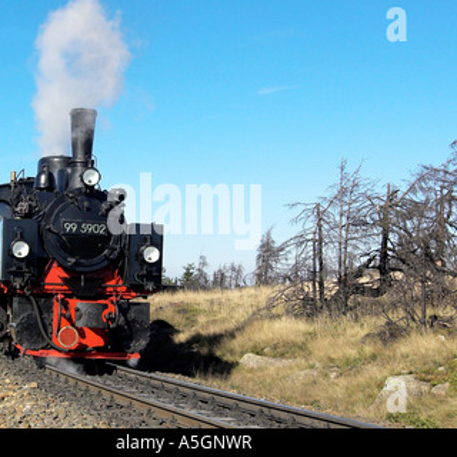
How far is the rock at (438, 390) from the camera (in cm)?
803.9
